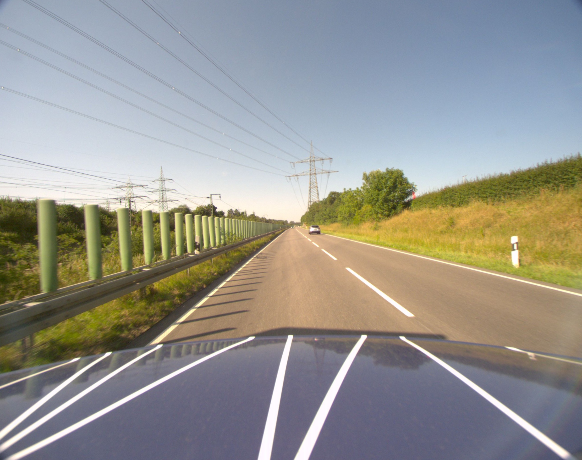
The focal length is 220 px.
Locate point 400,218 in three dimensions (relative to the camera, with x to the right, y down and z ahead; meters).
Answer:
(12.33, -1.33, 24.58)

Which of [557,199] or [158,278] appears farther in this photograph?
[557,199]

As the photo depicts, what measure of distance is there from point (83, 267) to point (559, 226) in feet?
50.9

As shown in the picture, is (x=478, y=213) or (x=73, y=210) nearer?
(x=478, y=213)

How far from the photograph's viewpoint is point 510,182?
1417 centimetres

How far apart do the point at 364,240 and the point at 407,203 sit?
12.7m

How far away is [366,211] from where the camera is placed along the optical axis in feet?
113

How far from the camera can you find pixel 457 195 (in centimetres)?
1850

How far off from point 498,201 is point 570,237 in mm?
8700

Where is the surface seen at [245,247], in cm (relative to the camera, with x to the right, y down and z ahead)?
(-303, 116, 1428)

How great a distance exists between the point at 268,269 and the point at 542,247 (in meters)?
9.61

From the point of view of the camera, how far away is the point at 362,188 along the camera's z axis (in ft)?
160

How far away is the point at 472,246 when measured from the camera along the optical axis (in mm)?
10678

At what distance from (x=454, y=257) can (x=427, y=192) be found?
17.3 meters

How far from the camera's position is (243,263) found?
987 centimetres

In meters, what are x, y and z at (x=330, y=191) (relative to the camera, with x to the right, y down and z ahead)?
(11.54, -11.31, 63.63)

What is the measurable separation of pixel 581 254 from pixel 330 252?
8.70 metres

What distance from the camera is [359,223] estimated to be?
113 feet

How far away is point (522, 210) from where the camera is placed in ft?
38.3

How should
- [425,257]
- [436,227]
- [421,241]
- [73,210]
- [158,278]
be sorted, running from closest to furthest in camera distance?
[158,278] → [425,257] → [421,241] → [436,227] → [73,210]

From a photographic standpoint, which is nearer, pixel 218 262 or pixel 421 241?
pixel 218 262

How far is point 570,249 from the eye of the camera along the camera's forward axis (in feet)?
22.7

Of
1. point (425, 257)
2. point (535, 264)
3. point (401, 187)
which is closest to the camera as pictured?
point (535, 264)
